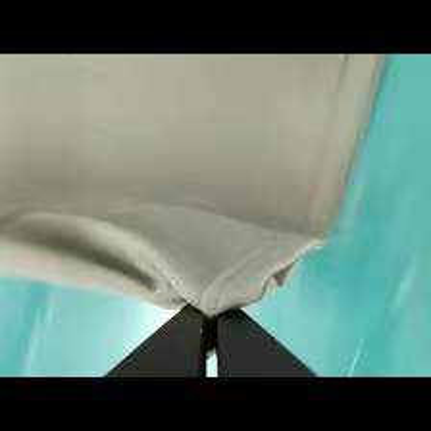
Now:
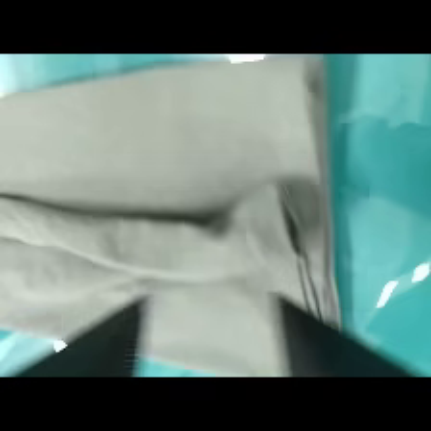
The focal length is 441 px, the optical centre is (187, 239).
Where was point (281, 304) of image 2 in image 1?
on the gripper
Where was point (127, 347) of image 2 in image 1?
on the gripper
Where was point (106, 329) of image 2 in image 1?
on the gripper
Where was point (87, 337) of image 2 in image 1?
on the gripper
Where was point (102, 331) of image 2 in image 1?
on the gripper
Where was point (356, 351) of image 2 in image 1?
on the gripper
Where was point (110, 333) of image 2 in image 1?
on the gripper
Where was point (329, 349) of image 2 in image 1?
on the gripper
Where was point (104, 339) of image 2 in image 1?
on the gripper
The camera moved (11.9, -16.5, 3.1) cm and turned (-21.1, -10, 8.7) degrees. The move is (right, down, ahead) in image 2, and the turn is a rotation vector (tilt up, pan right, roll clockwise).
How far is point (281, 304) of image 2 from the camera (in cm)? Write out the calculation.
Match in image 1: it moves with the camera, so can't triangulate
Depth ≈ 15.8 cm
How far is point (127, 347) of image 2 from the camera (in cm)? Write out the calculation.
Match in image 1: it moves with the camera, so can't triangulate
Depth ≈ 13.1 cm
